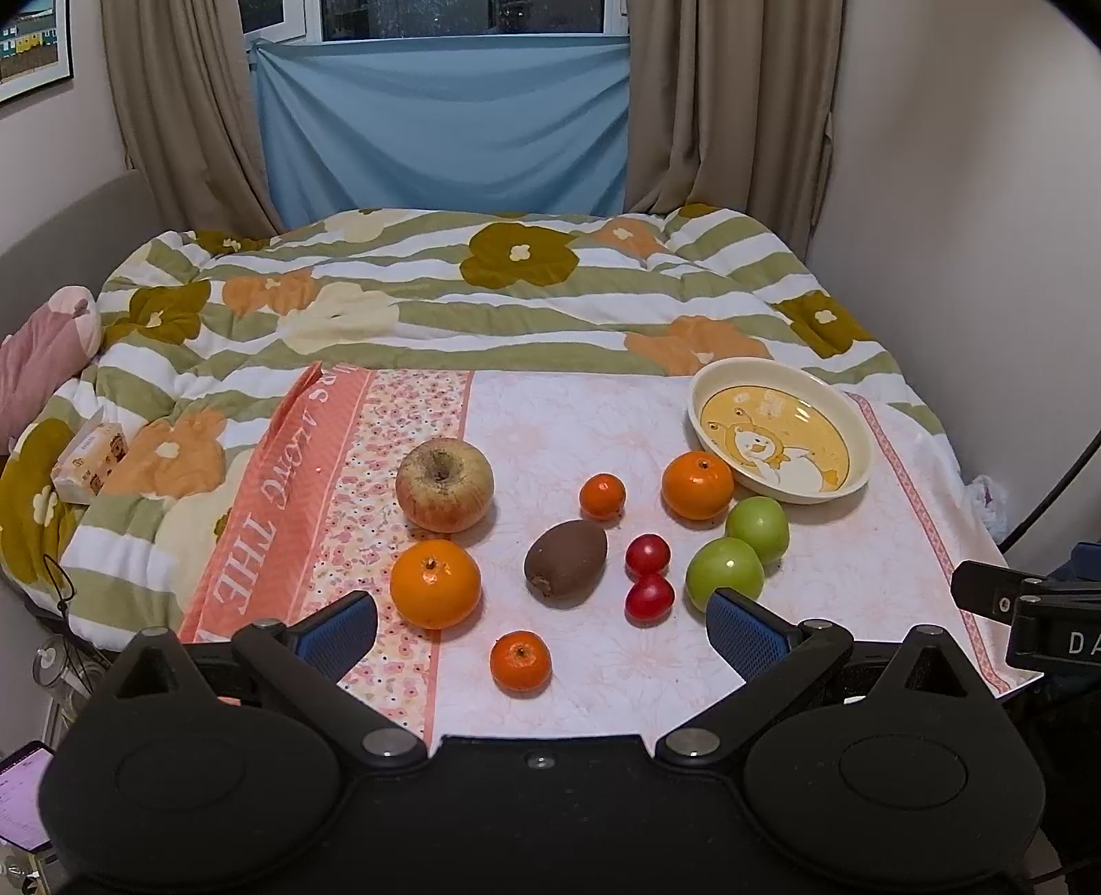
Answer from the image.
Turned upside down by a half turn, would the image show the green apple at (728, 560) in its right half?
no

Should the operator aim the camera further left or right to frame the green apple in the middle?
right

